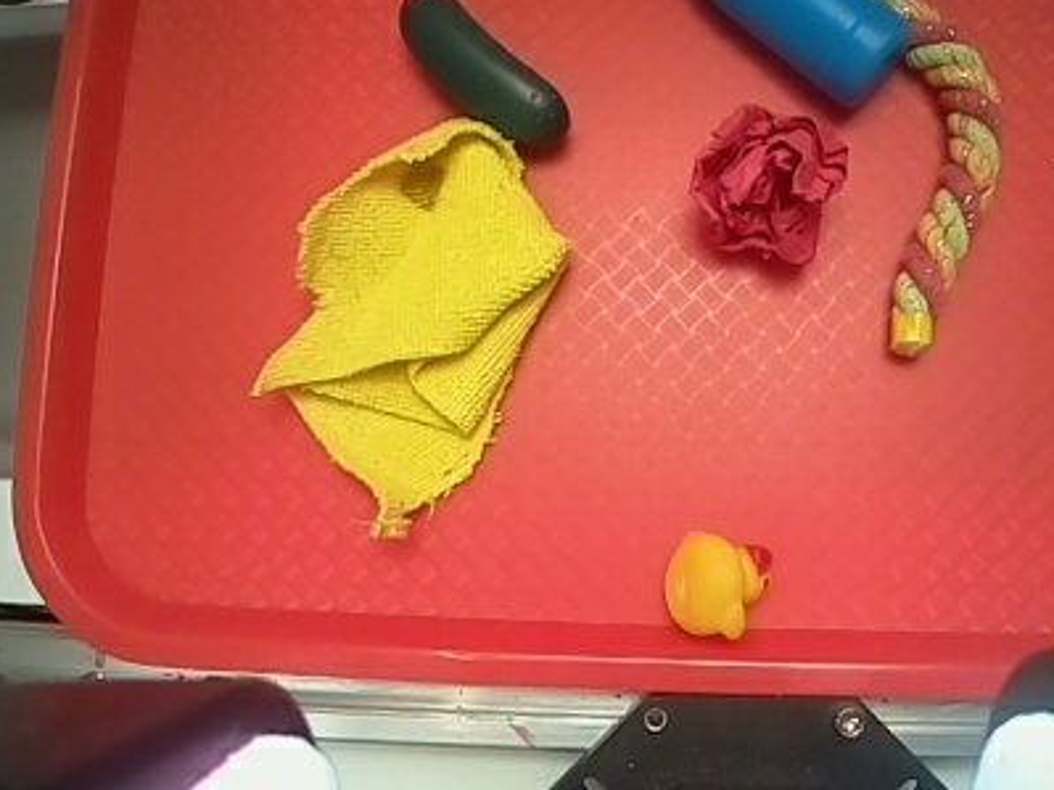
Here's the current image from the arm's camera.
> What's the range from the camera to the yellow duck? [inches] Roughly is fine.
10 in
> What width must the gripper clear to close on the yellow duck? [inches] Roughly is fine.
1 in
